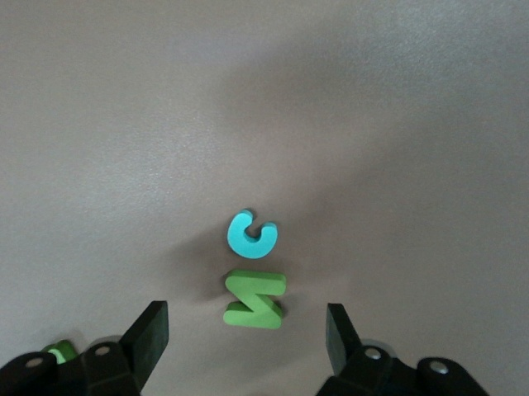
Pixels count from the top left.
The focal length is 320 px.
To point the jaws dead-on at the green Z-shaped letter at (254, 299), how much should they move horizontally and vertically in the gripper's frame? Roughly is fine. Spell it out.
Right: three millimetres, up: nine millimetres.
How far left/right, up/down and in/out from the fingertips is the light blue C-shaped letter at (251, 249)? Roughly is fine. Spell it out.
Right: two millimetres, up: thirty-seven millimetres, forward: four millimetres.
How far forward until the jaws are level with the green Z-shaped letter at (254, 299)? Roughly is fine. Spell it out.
Nine millimetres.
